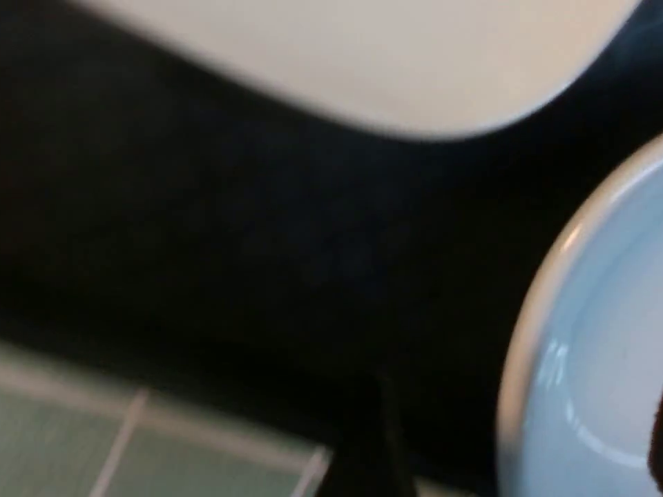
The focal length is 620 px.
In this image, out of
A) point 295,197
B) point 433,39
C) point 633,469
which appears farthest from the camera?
point 633,469

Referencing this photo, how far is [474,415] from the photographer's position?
170mm

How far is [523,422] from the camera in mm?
158

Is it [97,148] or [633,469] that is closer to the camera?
[97,148]

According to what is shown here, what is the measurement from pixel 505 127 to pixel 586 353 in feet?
0.21

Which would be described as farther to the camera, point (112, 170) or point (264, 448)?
point (264, 448)

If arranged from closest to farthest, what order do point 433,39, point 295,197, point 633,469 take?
point 433,39 → point 295,197 → point 633,469

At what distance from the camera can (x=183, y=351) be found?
5.67 inches

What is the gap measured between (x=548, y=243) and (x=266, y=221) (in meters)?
0.07

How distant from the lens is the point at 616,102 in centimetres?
15.3

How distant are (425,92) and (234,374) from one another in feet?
0.26

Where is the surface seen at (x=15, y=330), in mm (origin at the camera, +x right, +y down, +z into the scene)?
(-68, 18, 133)

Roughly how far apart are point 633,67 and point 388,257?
0.07 metres

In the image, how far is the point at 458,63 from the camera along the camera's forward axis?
0.382 ft

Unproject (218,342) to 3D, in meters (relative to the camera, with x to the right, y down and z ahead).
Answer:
(-0.027, 0.022, 0.146)

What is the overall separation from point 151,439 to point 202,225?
0.06 metres

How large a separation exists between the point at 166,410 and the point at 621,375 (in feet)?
0.39

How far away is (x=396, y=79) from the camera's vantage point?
0.12m

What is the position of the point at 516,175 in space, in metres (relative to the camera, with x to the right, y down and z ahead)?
(0.044, -0.017, 0.153)

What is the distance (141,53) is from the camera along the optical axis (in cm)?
12.4

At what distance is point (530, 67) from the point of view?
0.384ft

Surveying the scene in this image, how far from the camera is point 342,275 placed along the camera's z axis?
0.479 ft

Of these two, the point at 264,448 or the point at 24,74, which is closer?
the point at 24,74
